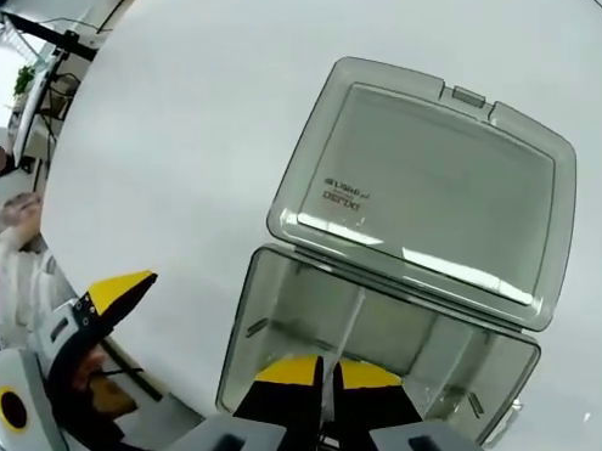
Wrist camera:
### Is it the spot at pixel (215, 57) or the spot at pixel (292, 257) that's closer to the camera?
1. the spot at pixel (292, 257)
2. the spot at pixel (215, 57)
1

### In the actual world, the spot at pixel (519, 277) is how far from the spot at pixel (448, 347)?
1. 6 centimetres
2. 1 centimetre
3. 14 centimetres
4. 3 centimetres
1

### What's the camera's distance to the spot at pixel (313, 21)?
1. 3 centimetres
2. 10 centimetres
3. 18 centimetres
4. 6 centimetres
3

